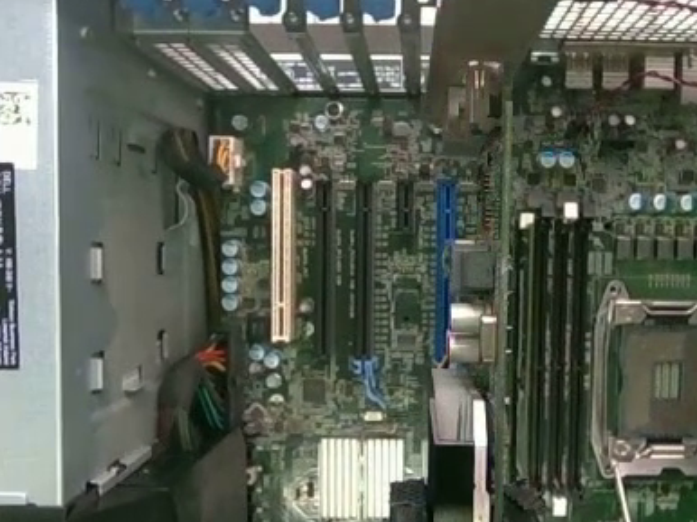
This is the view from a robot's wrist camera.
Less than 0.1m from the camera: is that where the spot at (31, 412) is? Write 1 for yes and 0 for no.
0
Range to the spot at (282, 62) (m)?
approx. 0.306m
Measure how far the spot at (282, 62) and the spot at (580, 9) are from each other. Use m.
approx. 0.124m
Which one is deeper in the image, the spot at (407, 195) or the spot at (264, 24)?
the spot at (407, 195)
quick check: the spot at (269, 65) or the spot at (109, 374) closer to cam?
the spot at (109, 374)
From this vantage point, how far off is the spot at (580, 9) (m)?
approx. 0.277m
